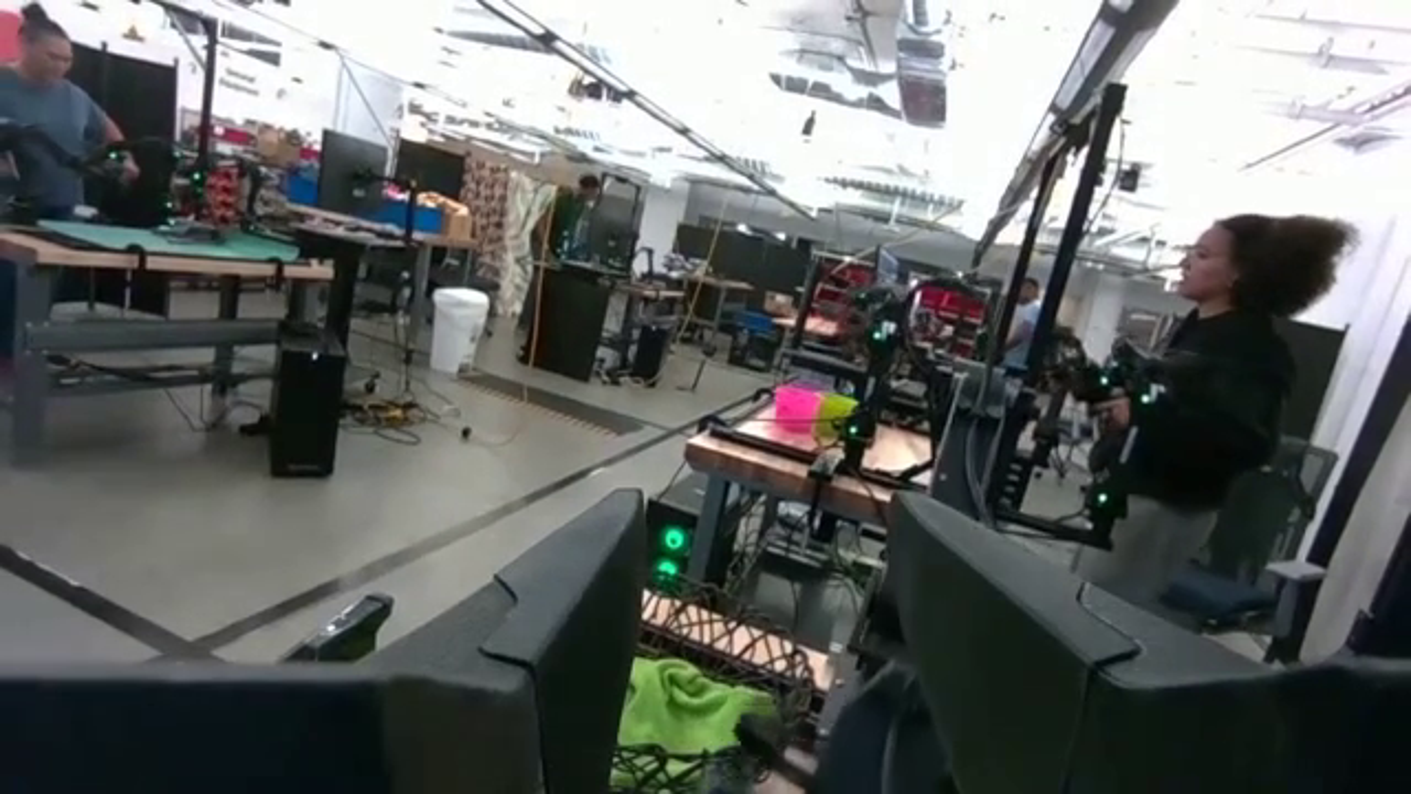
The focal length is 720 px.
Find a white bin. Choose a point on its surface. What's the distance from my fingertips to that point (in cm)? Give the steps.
Where the fingertips would meet: at (776, 528), depth ≈ 11.0 cm
White bin: at (457, 329), depth ≈ 546.4 cm
Ahead = object depth − fingertip depth = 546.4 − 11.0 = 535.4 cm
Right of the fingertips ≈ -194.6 cm
Down from the fingertips ≈ -58.0 cm
Total distance = √(ahead² + right² + down²) = √(535.4² + (-194.6)² + (-58.0)²) = 572.6 cm
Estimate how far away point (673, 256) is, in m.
5.997
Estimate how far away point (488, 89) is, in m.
5.599
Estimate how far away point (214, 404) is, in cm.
357.9
